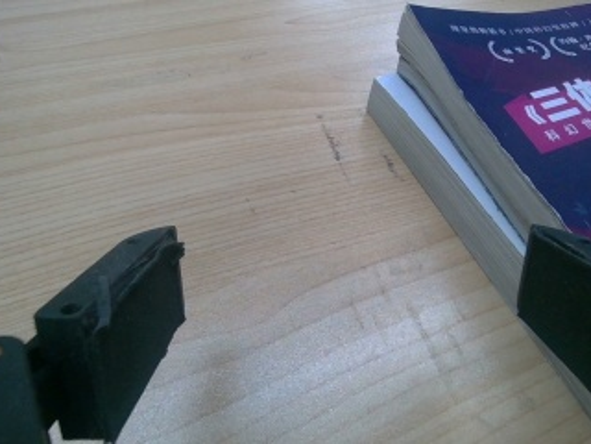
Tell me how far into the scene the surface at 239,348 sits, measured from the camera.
13.2 centimeters

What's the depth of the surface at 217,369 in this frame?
12.9 centimeters

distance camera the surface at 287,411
12.2 centimeters

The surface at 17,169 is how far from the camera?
17.2 centimeters

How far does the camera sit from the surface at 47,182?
16.8 centimeters

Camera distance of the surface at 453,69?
15.1 centimeters

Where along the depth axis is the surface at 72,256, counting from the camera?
15.0 centimeters

